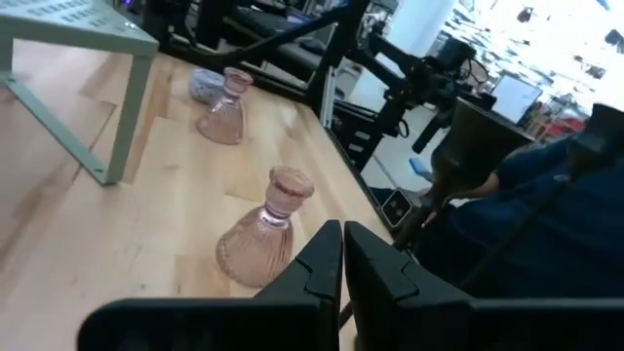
Which of the point at [112, 207] or the point at [385, 263] is the shorter distance from the camera?
1) the point at [112, 207]
2) the point at [385, 263]
2
Please tell me the depth of the point at [50, 233] as seen from the camera.
1) 19.1 cm
2) 31.4 cm
3) 85.4 cm
4) 51.8 cm
1
How much is the distance from the point at [265, 212] to the point at [112, 207]?
1) 19.2 cm
2) 33.8 cm
3) 11.0 cm
3
Find the real distance, not the image one, between the point at [385, 263] and the point at [413, 95].
1) 41.3 cm
2) 84.0 cm
3) 58.9 cm
4) 119.9 cm
2
Which is farther from the spot the photo was taken from, the point at [413, 95] or the point at [207, 215]?
1) the point at [413, 95]
2) the point at [207, 215]
1
